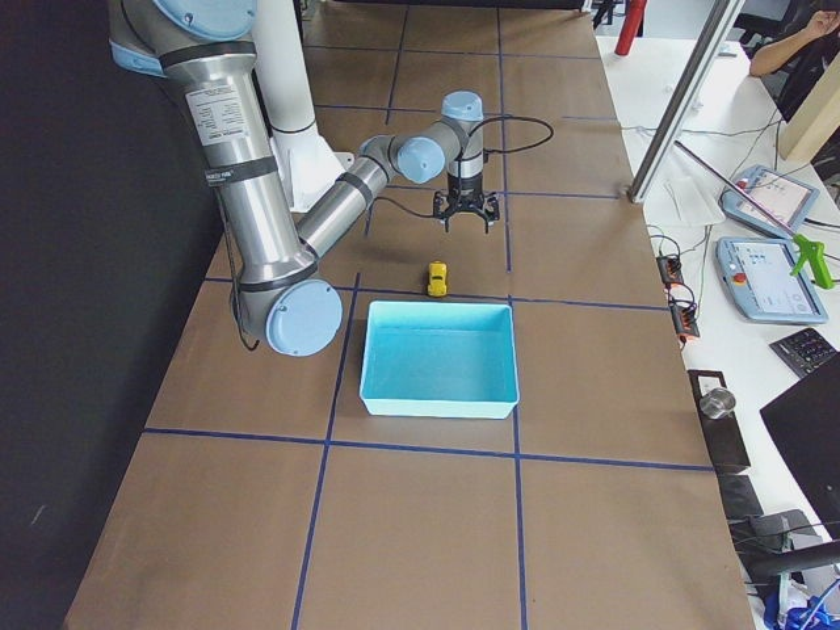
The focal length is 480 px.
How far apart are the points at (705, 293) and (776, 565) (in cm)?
70.3
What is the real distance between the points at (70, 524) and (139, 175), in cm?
74.8
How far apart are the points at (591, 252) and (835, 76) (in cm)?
101.6
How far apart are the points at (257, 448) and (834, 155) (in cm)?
247.1
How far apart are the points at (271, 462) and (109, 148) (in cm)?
70.9
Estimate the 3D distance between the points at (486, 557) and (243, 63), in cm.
88.8
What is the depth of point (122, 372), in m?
1.101
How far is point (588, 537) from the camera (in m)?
0.918
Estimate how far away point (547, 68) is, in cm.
186.6
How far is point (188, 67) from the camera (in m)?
0.568
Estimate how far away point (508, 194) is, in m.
1.455
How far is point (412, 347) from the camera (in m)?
1.151
